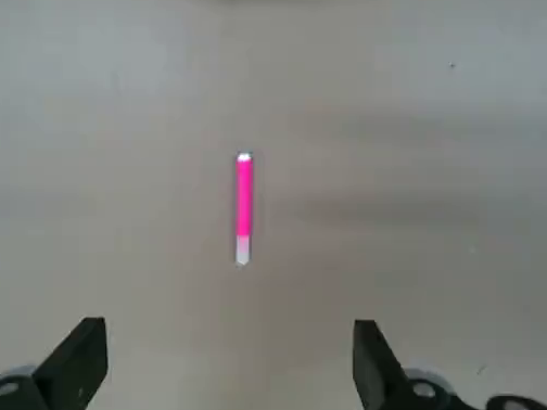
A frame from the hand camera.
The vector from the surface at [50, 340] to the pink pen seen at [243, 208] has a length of 31.3 centimetres.
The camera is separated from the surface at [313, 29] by 44.9 centimetres.
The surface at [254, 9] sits 44.1 centimetres from the camera.
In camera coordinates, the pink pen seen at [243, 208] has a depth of 49.1 centimetres.
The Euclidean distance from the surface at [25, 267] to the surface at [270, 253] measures 30.6 centimetres.
